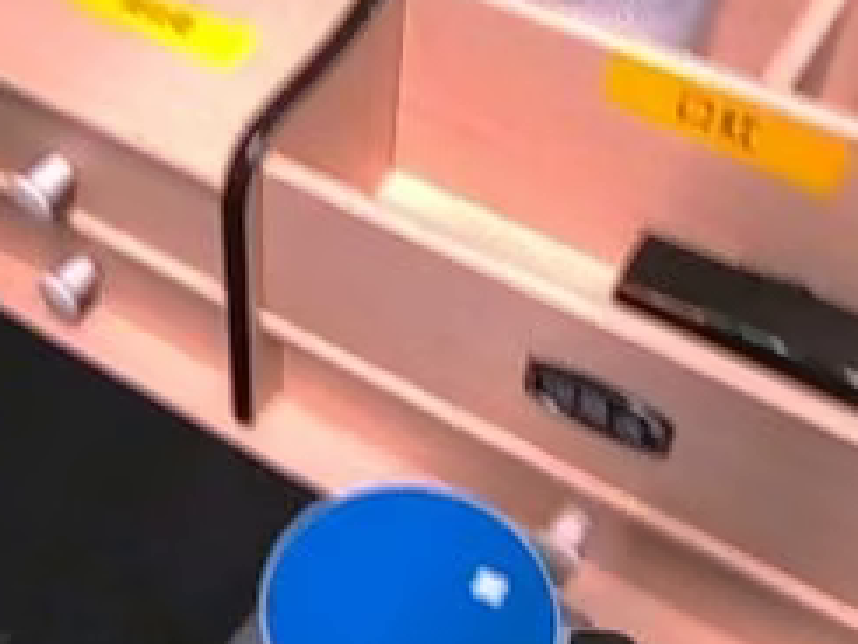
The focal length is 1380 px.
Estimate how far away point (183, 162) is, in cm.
29.4
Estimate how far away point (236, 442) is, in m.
0.338
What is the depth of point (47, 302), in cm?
35.5
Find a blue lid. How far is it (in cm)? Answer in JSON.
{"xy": [411, 617], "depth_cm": 24.6}
